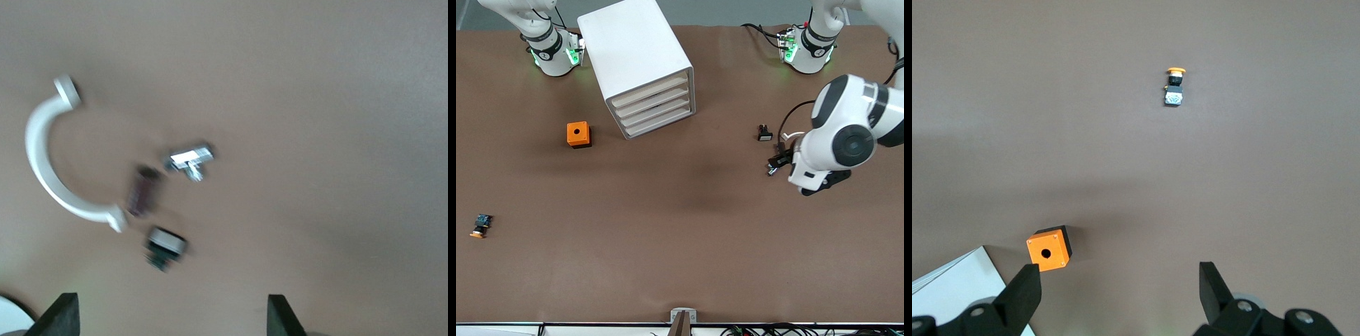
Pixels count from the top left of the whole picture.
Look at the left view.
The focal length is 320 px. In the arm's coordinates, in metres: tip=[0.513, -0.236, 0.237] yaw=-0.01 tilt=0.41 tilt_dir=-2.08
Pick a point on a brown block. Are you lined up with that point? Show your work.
Brown block: at (143, 190)
Spot straight below the gripper: (223, 157)
Error right in the image ~ -0.095 m
Error up in the image ~ -0.039 m
Image right, in the arm's axes = (cos(yaw), sin(yaw)) = (cos(-0.01), sin(-0.01)) = (1.000, -0.010)
Image up, in the arm's axes = (-sin(yaw), cos(yaw)) = (0.010, 1.000)
Move = error right * image right + error up * image up = -0.095 * (1.000, -0.010) + (-0.039) * (0.010, 1.000) = (-0.095, -0.038) m
Goal = tip + move = (0.513, -0.236) + (-0.095, -0.038) = (0.418, -0.274) m
Distance to move = sqrt((-0.095)**2 + (-0.038)**2) = 0.102 m
Lined up (within 0.02 m)? 0.102 >= 0.02, so no
